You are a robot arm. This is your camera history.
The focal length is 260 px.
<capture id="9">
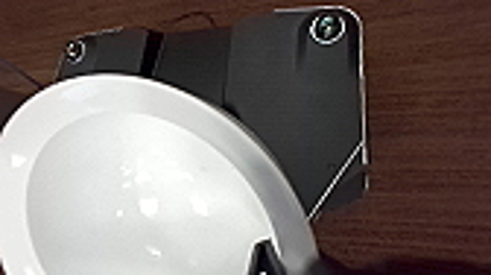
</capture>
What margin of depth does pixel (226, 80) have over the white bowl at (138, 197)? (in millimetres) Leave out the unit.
318
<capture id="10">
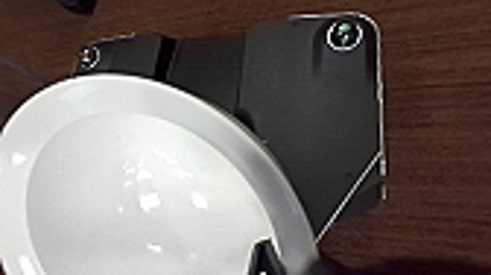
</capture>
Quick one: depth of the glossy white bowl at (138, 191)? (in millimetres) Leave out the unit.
152
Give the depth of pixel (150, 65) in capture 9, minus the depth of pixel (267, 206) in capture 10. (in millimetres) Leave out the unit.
443
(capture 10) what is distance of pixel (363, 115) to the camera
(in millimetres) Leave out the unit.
397
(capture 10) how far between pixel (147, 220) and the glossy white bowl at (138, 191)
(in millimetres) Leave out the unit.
18
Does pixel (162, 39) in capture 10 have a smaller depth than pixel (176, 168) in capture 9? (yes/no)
no
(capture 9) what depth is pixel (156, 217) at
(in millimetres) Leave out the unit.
149
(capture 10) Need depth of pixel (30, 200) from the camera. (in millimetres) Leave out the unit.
153
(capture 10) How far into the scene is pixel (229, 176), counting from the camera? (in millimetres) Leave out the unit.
133
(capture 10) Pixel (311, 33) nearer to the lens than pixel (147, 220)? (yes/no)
no
